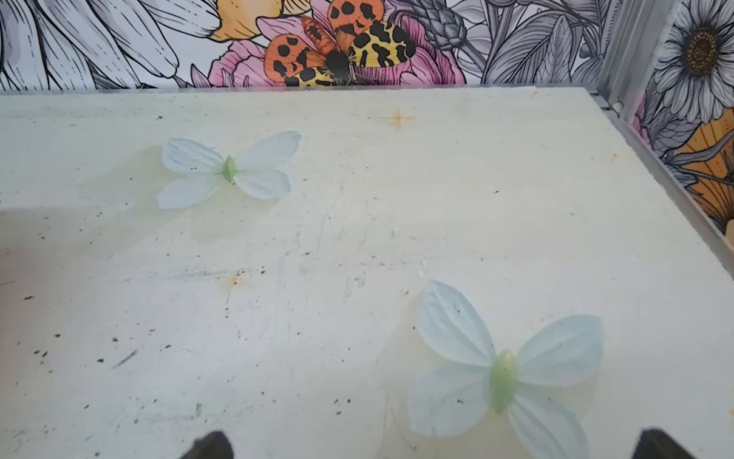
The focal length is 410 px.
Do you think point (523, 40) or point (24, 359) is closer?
point (24, 359)

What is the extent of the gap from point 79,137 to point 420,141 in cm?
26.4

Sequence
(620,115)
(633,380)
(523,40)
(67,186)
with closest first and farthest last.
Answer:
1. (633,380)
2. (67,186)
3. (620,115)
4. (523,40)

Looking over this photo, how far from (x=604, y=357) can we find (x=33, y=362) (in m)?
0.28

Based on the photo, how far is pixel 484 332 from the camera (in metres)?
0.22

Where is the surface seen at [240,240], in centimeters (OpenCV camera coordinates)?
(-7.7, 0.6, 27.7)

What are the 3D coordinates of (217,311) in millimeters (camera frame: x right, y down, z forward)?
(-78, 41, 242)

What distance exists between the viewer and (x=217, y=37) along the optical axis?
42.1 cm

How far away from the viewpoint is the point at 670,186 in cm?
28.9

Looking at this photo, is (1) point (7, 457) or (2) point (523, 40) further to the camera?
(2) point (523, 40)

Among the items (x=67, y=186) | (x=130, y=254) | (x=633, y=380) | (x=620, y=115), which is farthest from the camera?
(x=620, y=115)

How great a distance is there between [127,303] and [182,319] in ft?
0.11

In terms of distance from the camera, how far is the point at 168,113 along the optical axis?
371 millimetres

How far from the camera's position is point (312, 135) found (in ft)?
1.14

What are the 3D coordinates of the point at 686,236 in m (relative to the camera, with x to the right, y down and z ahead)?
(0.225, 0.006, 0.254)

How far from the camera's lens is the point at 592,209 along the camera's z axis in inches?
10.83

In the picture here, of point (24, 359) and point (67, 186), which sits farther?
point (67, 186)

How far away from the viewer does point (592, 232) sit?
10.27 inches

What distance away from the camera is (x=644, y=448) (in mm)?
82

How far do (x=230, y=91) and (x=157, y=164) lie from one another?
0.10 metres

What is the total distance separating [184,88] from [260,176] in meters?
0.18

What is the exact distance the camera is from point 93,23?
41.9 cm

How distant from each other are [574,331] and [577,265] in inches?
1.87
